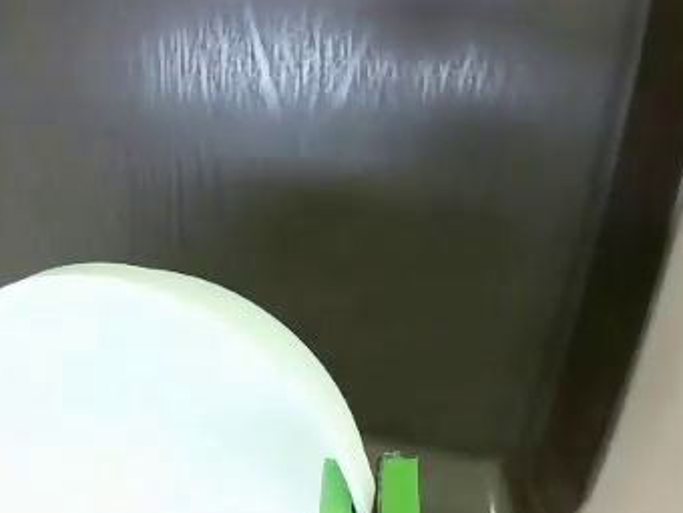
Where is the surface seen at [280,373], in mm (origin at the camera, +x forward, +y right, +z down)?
(137, -12, 22)

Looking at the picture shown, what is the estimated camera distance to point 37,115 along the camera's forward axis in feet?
0.857

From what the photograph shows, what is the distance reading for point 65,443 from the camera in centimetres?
15.4

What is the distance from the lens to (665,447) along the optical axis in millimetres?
270

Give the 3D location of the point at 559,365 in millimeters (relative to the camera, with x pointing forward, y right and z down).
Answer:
(264, 82, 40)

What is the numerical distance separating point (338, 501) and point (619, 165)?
0.168 meters

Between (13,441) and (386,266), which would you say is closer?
(13,441)

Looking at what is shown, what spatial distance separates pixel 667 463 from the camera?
272 mm

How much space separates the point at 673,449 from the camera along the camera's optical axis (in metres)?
0.270

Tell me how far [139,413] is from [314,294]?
0.124 metres

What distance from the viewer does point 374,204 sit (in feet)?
0.838

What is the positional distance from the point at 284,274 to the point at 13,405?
0.130m

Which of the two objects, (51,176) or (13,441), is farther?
(51,176)

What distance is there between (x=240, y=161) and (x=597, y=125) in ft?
0.413

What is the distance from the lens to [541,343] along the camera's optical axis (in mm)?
263

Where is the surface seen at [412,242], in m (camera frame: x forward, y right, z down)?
(0.258, 0.025, -0.005)

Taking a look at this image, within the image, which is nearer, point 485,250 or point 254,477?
point 254,477

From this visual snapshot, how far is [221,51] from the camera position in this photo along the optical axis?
247 millimetres

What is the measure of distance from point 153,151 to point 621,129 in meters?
0.167

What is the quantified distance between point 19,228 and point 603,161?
22.4 centimetres

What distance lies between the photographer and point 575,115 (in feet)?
0.782
